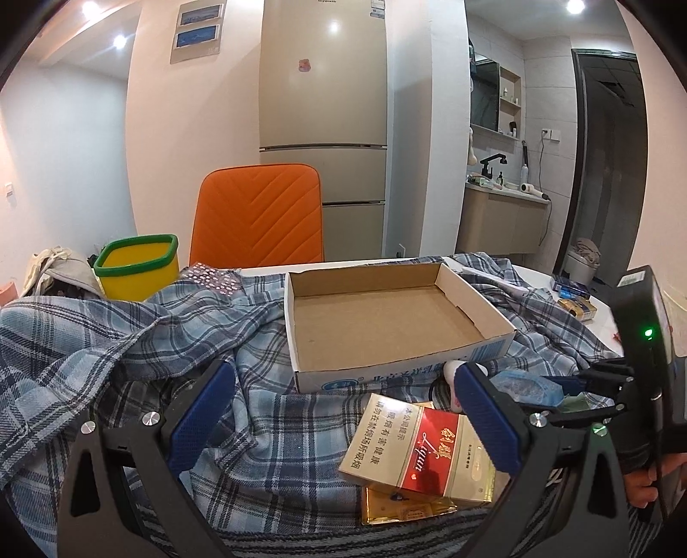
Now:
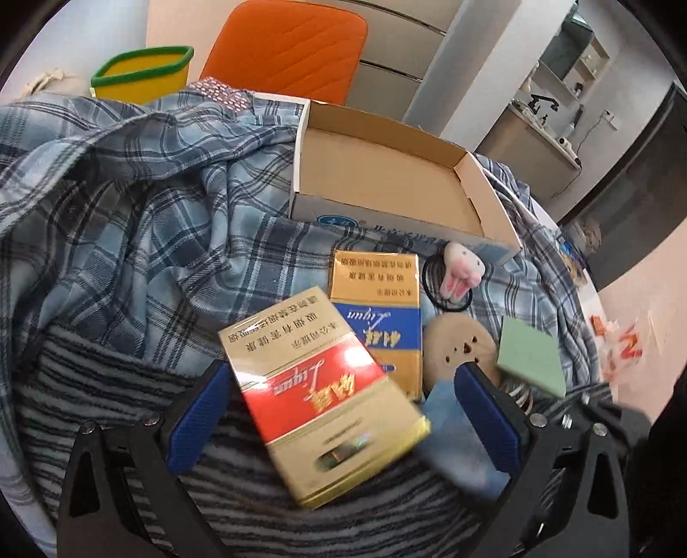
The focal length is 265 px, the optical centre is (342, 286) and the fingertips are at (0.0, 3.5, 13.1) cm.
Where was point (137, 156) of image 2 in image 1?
[154, 357]
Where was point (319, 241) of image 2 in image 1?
[329, 405]
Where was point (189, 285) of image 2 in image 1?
[226, 463]
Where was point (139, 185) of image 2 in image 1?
[162, 379]
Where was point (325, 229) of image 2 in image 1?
[331, 394]
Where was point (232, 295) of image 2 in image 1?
[265, 465]
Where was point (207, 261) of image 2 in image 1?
[236, 442]
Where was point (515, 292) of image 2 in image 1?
[526, 371]
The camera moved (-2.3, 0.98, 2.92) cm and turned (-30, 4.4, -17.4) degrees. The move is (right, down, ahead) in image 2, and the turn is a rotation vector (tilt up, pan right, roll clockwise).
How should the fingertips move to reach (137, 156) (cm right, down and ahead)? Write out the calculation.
In image 1: (154, 357)
Lens distortion: too large to triangulate
Depth by eye ≈ 12.0 cm
Right of the camera ≈ -13.6 cm
Down from the camera ≈ -8.6 cm
From the fingertips = (right, down, depth) - fingertips = (-13.6, -8.6, 12.0) - (0.0, 3.5, 13.1) = (-13.6, -12.1, -1.1) cm
Between the fingers? no
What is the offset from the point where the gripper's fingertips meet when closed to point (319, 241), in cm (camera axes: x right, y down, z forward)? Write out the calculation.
In image 1: (329, 405)
Lens distortion: too large to triangulate
Depth by eye ≈ 19.5 cm
Right of the camera = (x - centre x) * depth / focal length = (319 - 342) * 19.5 / 265 = -1.7 cm
Down from the camera = (y - centre y) * depth / focal length = (241 - 286) * 19.5 / 265 = -3.3 cm
From the fingertips = (right, down, depth) - fingertips = (-1.7, -3.3, 19.5) - (0.0, 3.5, 13.1) = (-1.7, -6.8, 6.4) cm
Between the fingers? no
